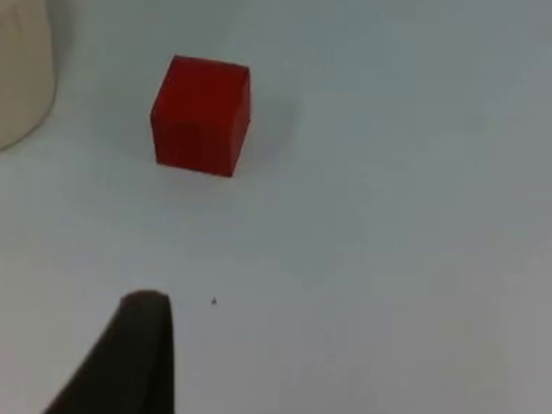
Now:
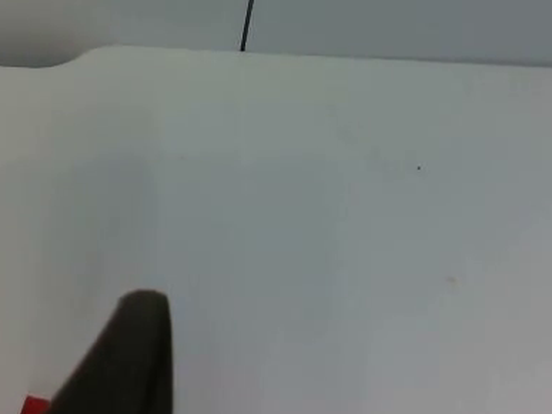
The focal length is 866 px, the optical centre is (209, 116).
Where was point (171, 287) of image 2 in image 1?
[296, 13]
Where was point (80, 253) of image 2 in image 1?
out of view
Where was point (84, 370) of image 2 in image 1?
on the gripper
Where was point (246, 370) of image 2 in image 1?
[366, 68]
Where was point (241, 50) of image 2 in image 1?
out of view
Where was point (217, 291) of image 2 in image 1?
[338, 15]
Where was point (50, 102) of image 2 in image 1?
out of view
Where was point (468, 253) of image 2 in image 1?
out of view
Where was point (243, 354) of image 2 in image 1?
[363, 57]
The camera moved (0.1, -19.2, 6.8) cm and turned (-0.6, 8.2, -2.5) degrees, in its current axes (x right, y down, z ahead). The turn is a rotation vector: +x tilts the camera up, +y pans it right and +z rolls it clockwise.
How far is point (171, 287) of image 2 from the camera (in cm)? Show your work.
Same point in image 1: (296, 13)
Lens distortion: small
Corrected for the turn = (296, 13) rotated by (0.6, -8.2, 2.5) degrees = (176, 5)
Shift in y = 5 − 287 = -282 px
Pixels from centre = 5 − 116 = -111 px
Depth = (focal length × move down − pixels from centre × move ahead) / shift = (866 × (-19.2) − (-111) × 6.8) / (-282) = (-16627.2 − (-754.8)) / (-282) = -15872.4 / (-282) = 56.3 cm
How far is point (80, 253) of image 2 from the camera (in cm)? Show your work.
Same point in image 1: out of view, so can't triangulate
Depth by eye ≈ 57.8 cm
